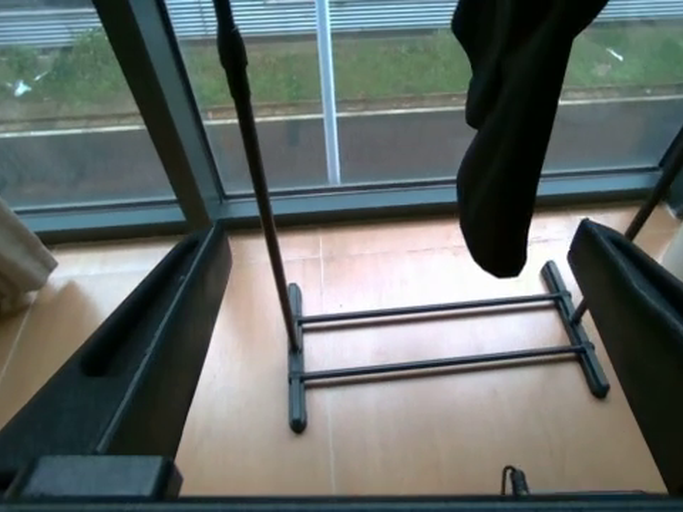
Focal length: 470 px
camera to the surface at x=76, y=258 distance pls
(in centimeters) Estimated at 149.5 cm.
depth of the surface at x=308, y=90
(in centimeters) Close to 124.7 cm.
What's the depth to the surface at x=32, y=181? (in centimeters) Somewhere near 142.5 cm.
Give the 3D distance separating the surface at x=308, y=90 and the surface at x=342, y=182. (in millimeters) About 352 mm apart.
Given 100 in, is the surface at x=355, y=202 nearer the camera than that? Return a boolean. True
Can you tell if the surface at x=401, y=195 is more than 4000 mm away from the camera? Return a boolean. False
